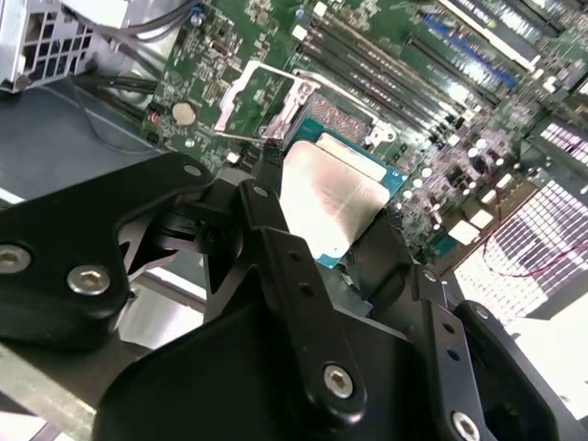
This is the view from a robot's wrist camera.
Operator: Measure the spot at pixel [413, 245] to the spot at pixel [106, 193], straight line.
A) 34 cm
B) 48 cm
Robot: A) 34 cm
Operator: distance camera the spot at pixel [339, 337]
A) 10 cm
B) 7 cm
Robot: B) 7 cm
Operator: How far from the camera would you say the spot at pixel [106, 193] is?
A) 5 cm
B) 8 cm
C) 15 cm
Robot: B) 8 cm
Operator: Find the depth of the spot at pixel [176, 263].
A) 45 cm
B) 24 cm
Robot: B) 24 cm
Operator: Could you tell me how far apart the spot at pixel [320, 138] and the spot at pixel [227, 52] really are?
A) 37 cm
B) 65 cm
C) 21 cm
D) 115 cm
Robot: C) 21 cm
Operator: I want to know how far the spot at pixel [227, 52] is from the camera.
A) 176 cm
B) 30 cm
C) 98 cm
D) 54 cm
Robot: B) 30 cm
